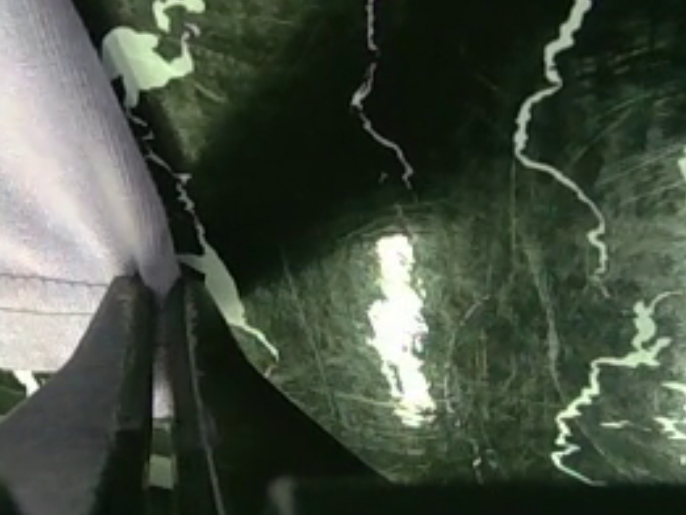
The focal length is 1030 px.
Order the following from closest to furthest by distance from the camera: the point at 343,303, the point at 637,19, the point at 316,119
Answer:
the point at 637,19, the point at 316,119, the point at 343,303

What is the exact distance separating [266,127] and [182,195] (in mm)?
20

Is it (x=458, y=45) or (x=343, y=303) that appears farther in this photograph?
(x=343, y=303)

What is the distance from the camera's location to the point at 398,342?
0.470 feet

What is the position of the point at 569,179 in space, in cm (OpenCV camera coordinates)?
(2.4, -0.9, 11.5)

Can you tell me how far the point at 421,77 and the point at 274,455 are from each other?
0.045 m

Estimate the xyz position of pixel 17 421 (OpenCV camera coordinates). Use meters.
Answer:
(-0.030, 0.015, 0.092)

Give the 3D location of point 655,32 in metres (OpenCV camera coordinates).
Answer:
(0.029, -0.021, 0.100)

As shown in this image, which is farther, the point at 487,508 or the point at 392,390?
the point at 392,390

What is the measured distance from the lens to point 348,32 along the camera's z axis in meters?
0.109

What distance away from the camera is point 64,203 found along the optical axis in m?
0.133

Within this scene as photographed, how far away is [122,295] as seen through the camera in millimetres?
135

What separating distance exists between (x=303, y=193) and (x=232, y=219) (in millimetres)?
13

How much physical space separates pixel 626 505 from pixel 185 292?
10.7 cm

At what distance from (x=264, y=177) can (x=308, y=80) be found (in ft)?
0.057

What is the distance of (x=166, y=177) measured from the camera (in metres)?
0.134

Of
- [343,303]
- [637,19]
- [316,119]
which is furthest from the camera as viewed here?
[343,303]

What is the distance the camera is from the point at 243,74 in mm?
118

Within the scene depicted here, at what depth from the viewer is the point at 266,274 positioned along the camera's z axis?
0.466ft

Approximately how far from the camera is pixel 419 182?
0.122 meters

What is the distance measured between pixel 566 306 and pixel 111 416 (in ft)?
0.195

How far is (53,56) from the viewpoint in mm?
116
